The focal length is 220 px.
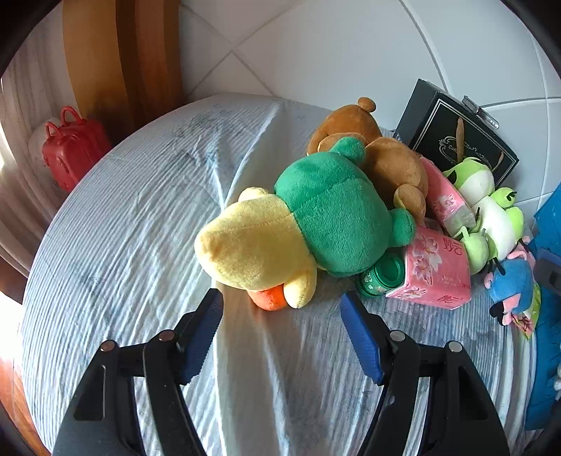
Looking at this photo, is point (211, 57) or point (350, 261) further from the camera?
point (211, 57)

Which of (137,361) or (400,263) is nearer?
(137,361)

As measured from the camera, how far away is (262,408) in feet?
0.472

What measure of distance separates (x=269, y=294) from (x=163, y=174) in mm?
239

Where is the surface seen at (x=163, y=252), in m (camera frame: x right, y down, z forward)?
(-0.128, 0.018, 0.214)

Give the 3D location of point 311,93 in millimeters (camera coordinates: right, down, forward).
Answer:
(78, -347, 437)

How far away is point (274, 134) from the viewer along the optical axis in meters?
0.347

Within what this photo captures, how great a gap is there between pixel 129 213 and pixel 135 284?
0.344 feet

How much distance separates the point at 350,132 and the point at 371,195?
115mm

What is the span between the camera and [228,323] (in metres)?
0.183

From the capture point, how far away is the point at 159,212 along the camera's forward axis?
0.791 feet

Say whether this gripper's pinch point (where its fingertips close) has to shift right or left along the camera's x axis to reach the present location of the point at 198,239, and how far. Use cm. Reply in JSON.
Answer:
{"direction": "left", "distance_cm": 5.2}

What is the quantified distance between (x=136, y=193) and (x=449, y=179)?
50.7cm

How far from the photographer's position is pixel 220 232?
5.41 inches

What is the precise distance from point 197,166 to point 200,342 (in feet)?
0.893

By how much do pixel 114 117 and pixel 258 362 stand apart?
0.671 meters

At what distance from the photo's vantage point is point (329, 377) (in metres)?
0.166

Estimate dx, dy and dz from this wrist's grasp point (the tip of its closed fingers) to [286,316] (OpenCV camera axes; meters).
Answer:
(0.007, 0.041, 0.065)

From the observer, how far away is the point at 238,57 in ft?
1.256

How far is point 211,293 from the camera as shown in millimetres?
113

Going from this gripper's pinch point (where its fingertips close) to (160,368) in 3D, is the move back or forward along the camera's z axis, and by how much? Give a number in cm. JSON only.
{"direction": "back", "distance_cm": 7.5}

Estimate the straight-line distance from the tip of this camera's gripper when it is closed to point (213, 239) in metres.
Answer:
0.053

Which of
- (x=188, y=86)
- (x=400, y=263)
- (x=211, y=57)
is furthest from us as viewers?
(x=188, y=86)

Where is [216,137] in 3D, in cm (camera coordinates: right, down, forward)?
(-10.9, -17.2, 33.6)

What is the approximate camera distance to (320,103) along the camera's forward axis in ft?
1.487

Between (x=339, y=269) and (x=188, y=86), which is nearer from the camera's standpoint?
(x=339, y=269)

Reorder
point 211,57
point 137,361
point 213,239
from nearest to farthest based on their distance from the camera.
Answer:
point 137,361
point 213,239
point 211,57
